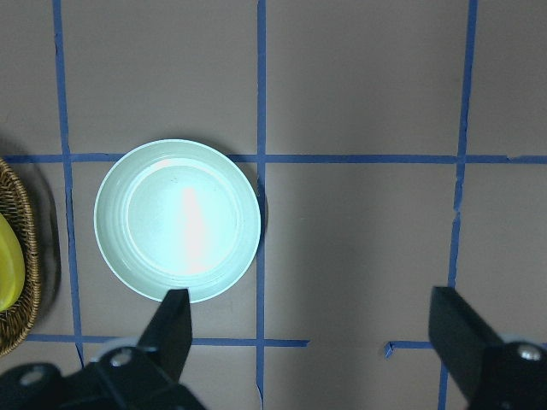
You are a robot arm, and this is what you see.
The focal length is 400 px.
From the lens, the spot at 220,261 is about 49 cm away.
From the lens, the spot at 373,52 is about 46 cm away.
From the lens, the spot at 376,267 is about 50 cm away.
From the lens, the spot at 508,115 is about 47 cm away.
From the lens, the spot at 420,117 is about 47 cm away.
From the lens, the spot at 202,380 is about 53 cm away.
